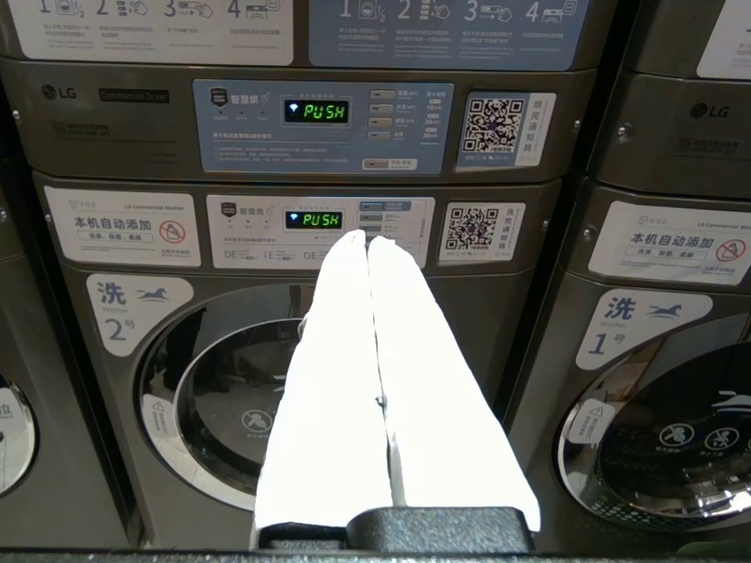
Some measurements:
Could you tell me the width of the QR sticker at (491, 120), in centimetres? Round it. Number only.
6

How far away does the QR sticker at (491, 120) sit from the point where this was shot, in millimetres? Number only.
584

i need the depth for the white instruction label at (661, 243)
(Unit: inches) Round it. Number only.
26

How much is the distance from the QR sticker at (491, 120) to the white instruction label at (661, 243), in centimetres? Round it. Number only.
28

